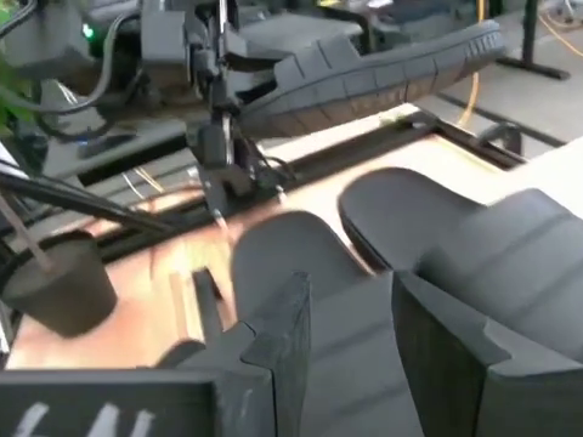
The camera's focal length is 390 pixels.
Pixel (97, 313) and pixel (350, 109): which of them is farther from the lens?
pixel (97, 313)
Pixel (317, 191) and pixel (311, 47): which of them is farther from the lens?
pixel (317, 191)
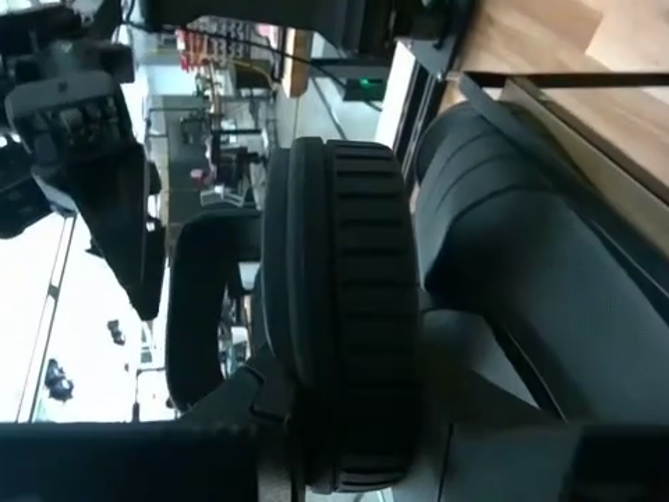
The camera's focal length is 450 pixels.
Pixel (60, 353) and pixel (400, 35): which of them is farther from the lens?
pixel (60, 353)
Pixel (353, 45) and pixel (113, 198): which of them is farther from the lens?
pixel (353, 45)
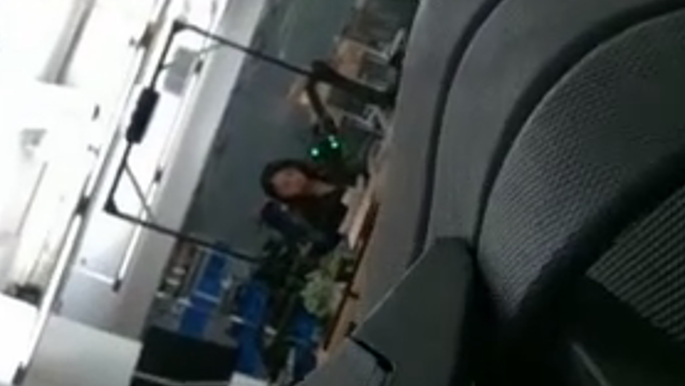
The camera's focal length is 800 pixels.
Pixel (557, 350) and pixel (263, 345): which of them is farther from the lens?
pixel (263, 345)
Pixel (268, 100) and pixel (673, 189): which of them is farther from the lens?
pixel (268, 100)
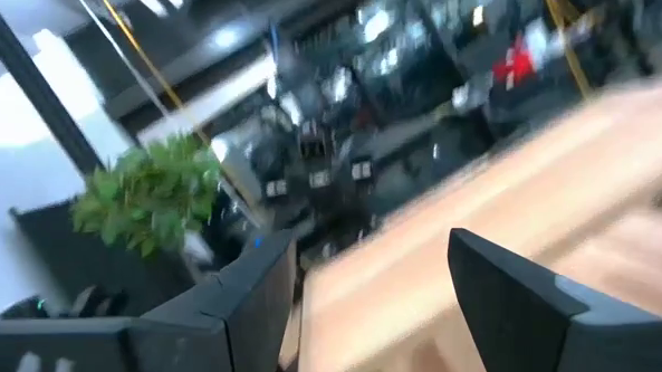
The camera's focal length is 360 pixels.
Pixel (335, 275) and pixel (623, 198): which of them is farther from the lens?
pixel (335, 275)
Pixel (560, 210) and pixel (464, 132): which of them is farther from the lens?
pixel (464, 132)
